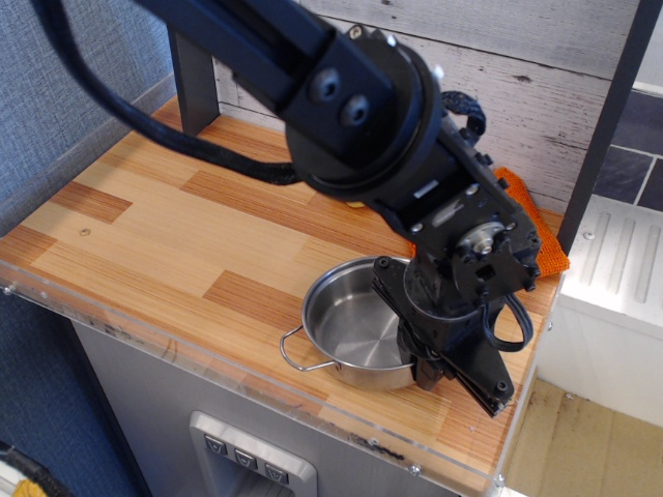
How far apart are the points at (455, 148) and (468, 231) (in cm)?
4.0
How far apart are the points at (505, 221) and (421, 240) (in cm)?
3.5
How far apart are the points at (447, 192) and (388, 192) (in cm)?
2.2
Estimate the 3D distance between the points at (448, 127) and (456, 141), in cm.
0.7
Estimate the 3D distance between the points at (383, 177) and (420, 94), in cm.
2.5
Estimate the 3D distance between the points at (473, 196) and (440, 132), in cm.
3.2
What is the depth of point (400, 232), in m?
0.215
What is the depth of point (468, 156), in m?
0.206
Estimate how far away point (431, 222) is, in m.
0.216
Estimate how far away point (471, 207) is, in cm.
21.7
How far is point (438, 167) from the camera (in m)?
0.201
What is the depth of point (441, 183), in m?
0.213
